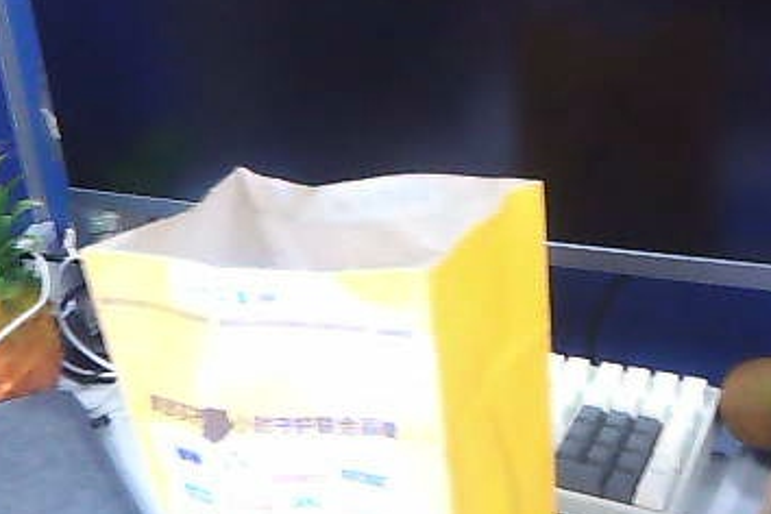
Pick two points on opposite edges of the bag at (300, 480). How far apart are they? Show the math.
True size ~ 17.3 cm
Edge pixels: (160, 485), (552, 473)
Size in the image = sqrt((552 - 160)**2 + (485 - 473)**2) = 392 px
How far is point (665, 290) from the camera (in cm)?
75.3
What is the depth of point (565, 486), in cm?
63.2
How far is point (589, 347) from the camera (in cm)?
78.6
